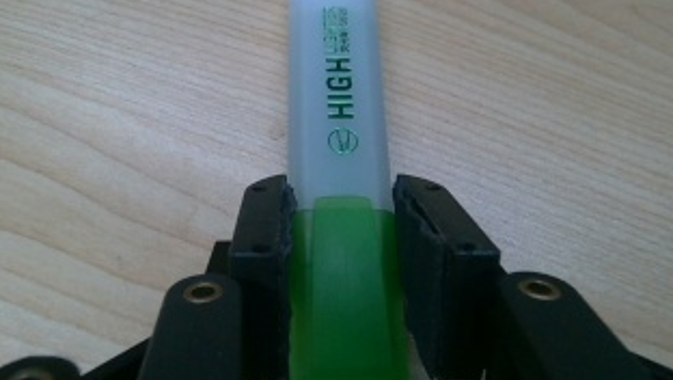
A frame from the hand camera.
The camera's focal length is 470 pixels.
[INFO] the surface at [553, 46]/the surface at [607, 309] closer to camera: surface at [607, 309]
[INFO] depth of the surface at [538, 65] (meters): 0.143
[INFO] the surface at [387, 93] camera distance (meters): 0.136
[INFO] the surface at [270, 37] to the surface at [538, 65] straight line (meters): 0.081
